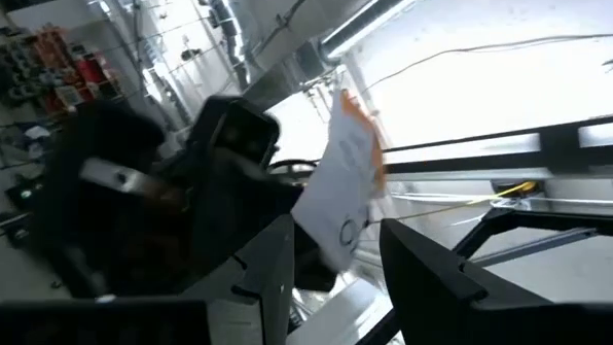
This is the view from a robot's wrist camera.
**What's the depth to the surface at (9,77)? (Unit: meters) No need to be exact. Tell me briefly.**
Its depth is about 4.5 meters.

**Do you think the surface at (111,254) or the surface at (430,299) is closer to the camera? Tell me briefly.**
The surface at (430,299) is closer to the camera.

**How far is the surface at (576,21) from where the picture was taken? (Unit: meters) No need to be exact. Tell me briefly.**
1.7 meters.

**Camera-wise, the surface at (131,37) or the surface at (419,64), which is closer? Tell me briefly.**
I'd say the surface at (419,64).

